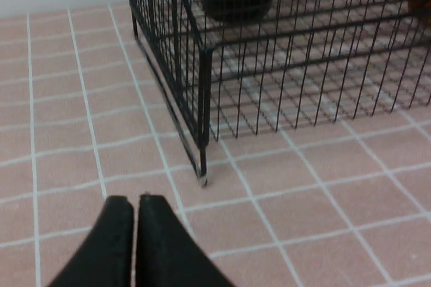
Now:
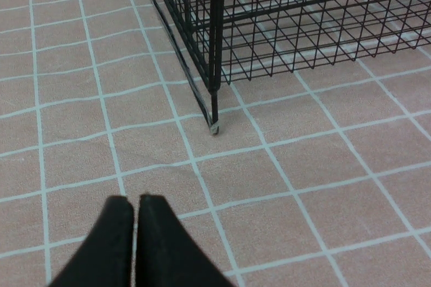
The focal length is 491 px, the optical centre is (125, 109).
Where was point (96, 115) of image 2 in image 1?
[90, 165]
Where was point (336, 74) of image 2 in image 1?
[318, 132]
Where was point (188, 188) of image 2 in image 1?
hidden
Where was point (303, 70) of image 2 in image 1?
[287, 126]
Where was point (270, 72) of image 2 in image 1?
[255, 131]
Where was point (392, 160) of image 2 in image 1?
[372, 214]
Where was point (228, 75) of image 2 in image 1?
[215, 133]
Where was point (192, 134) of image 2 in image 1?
[182, 185]
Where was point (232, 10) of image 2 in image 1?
[220, 71]
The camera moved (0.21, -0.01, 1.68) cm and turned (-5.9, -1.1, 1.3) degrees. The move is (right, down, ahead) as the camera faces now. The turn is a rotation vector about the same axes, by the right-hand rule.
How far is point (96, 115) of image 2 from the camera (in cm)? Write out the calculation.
Same point in image 1: (90, 165)
Lens distortion: small
Corrected for the turn = (90, 165) rotated by (5.9, 1.1, -1.3) degrees = (100, 115)
Disparity in x = 100 − 96 = 4 px, too small to triangulate
Depth ≈ 35.7 cm
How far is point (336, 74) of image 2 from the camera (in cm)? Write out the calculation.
Same point in image 1: (318, 132)
Lens distortion: small
Corrected for the turn = (318, 132) rotated by (5.9, 1.1, -1.3) degrees = (329, 77)
Disparity in x = 329 − 336 = -7 px, too small to triangulate
Depth ≈ 36.1 cm
